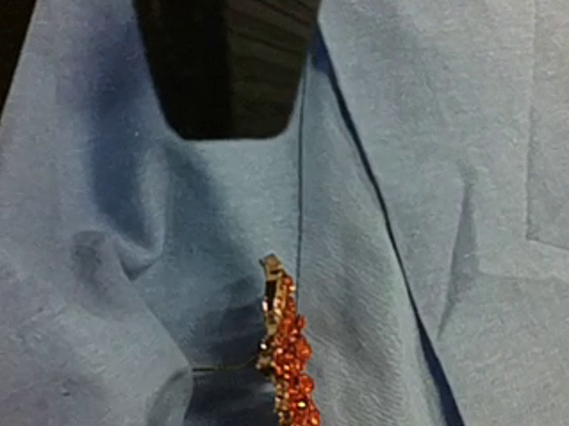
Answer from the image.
Query: What's the camera depth reading for the brooch located at (286,375), in centimeters? No need to be exact. Format: JSON
Result: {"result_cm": 10}
Query: In the actual world, the surface at (86,22) is how far from the brooch located at (286,375), in centimeters? No need to be exact. Format: JSON
Result: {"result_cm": 9}
Query: I'd like the distance from the camera to the surface at (277,209). [centimeters] No need to be exact. Format: JSON
Result: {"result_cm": 13}
Query: What is the Euclidean distance between the surface at (537,403) and the surface at (13,61), in centimeters? No need to be exact. Format: JSON
Result: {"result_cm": 13}
Query: Find which of the surface at (13,61) and the surface at (182,314) lies farther from the camera. Format: JSON
Result: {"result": "surface at (182,314)"}
Query: What's the z-distance of the surface at (559,193) from the camera, in centimeters? No need to be exact. Format: JSON
Result: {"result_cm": 15}
